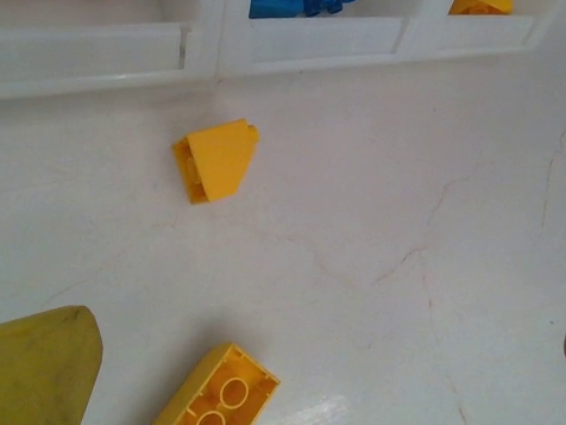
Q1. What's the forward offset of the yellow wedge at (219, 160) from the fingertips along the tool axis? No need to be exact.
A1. Roughly 12 cm.

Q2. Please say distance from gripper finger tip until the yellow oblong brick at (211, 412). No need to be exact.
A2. My estimate: 14 cm.

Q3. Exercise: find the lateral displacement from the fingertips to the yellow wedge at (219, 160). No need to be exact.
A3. 5 cm to the left, roughly.

